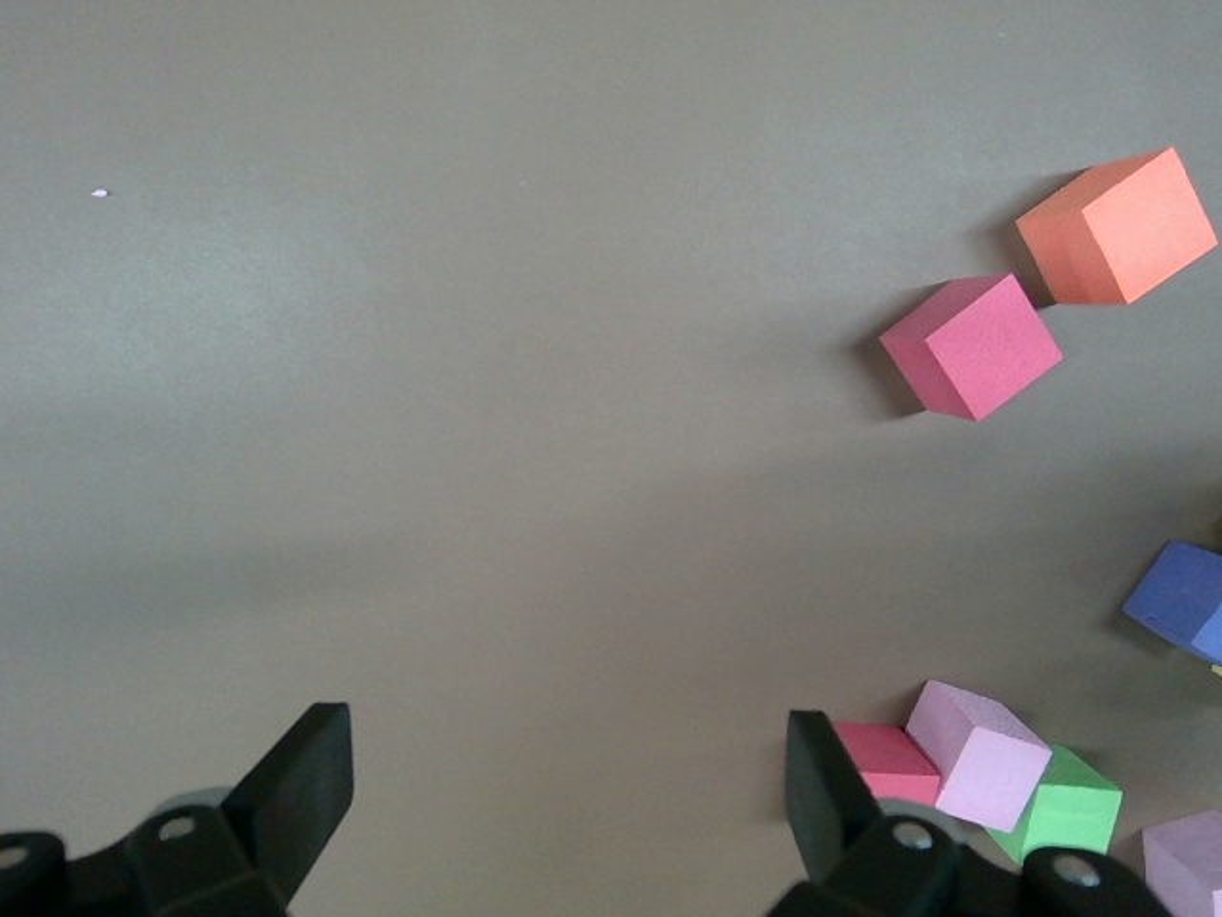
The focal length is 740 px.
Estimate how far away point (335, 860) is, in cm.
50.8
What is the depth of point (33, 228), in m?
0.41
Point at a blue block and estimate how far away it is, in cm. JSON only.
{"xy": [1177, 597], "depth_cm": 48.7}
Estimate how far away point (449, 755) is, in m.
0.50
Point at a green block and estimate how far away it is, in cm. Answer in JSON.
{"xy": [1072, 810], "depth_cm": 48.0}
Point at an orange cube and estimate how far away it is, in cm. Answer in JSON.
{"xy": [1127, 224], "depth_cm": 40.4}
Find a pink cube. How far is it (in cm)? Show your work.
Position in the image: (974, 344)
Endpoints: (914, 387), (1030, 304)
Apparent size = sqrt((1030 - 914)^2 + (387 - 304)^2) = 143 px
Real size: about 7.8 cm
Distance from the camera = focal length * real size / apparent size = 740 * 7.8 / 143 = 40.4 cm
